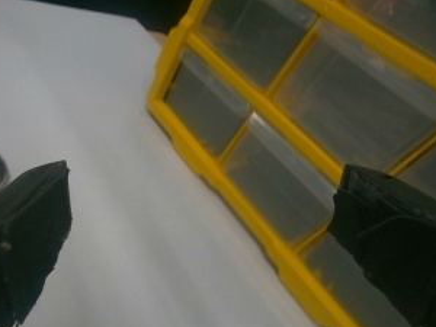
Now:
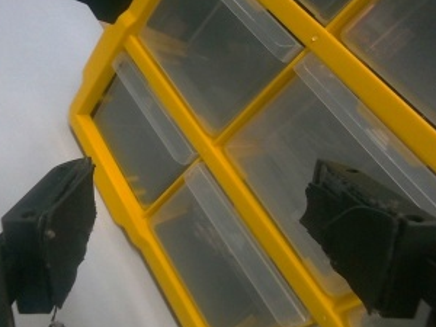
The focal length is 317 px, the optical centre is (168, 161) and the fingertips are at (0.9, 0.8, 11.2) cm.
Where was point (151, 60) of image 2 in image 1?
[208, 47]
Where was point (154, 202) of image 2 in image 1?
[223, 152]
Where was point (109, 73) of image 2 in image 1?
[176, 63]
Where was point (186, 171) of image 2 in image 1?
[246, 120]
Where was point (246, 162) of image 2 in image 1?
[291, 105]
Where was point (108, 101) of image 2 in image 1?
[175, 87]
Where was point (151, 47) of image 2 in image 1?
[207, 38]
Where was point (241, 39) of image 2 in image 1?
[273, 20]
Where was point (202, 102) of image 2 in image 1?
[251, 69]
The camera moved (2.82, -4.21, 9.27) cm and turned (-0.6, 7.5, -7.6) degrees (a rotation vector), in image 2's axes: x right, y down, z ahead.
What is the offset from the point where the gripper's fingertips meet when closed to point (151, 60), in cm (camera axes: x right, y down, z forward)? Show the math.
In image 1: (208, 47)
Lens distortion: small
With the camera's turn undone = (208, 47) rotated by (0.6, -7.5, 7.6) degrees = (181, 48)
Disparity in x = 181 - 151 = 30 px
Pixels from centre = 181 - 168 = 13 px
Depth = (focal length * move right - pixels from centre * move ahead) / disparity = (317 * 2.82 - 13 * 9.27) / 30 = (893.94 - 120.51) / 30 = 773.43 / 30 = 25.8 cm
Right of the camera = (x - centre x) * depth / focal length = (151 - 168) * 25.8 / 317 = -1.4 cm
Down from the camera = (y - centre y) * depth / focal length = (60 - 161) * 25.8 / 317 = -8.2 cm
Offset = (right, down, depth) - fingertips = (-1.4, -8.2, 25.8) - (0.9, 0.8, 11.2) = (-2.3, -9.0, 14.6) cm
Between the fingers? no
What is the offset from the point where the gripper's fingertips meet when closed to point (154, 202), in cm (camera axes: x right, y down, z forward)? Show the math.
In image 1: (223, 152)
Lens distortion: small
With the camera's turn undone = (223, 152) rotated by (0.6, -7.5, 7.6) degrees = (182, 153)
Disparity in y = 153 - 202 = -49 px
Pixels from centre = 153 - 161 = -8 px
Depth = (focal length * move down - pixels from centre * move ahead) / disparity = (317 * (-4.21) - (-8) * 9.27) / (-49) = (-1334.57 - (-74.16)) / (-49) = -1260.41 / (-49) = 25.7 cm
Right of the camera = (x - centre x) * depth / focal length = (154 - 168) * 25.7 / 317 = -1.1 cm
Down from the camera = (y - centre y) * depth / focal length = (202 - 161) * 25.7 / 317 = 3.3 cm
Offset = (right, down, depth) - fingertips = (-1.1, 3.3, 25.7) - (0.9, 0.8, 11.2) = (-2.0, 2.5, 14.5) cm
Between the fingers? no
